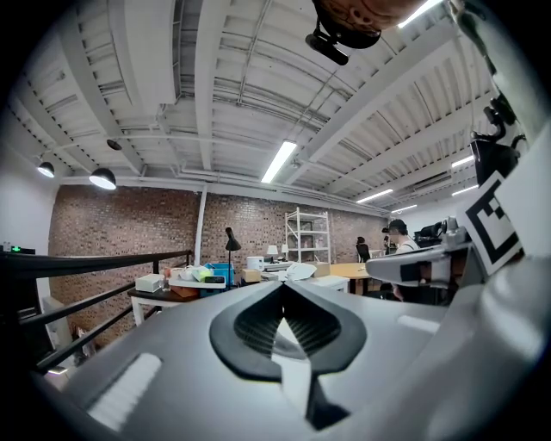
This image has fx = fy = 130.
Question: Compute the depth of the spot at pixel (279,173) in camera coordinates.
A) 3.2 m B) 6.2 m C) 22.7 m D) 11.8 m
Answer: A

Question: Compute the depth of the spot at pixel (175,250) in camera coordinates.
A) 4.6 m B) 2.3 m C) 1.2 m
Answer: B

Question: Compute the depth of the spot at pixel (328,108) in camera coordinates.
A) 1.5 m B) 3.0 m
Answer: A

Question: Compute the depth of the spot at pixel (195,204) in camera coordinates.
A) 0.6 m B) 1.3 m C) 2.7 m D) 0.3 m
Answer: C

